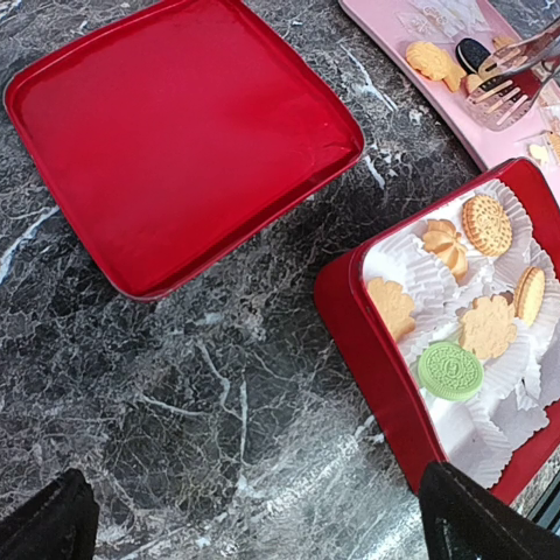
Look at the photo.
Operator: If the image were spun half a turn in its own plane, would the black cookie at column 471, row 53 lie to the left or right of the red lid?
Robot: left
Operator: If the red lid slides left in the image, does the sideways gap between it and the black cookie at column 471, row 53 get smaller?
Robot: no
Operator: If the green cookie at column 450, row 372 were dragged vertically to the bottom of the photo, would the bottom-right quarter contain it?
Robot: yes
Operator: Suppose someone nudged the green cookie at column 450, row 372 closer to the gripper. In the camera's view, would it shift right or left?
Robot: left
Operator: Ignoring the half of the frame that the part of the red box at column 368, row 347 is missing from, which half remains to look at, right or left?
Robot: right
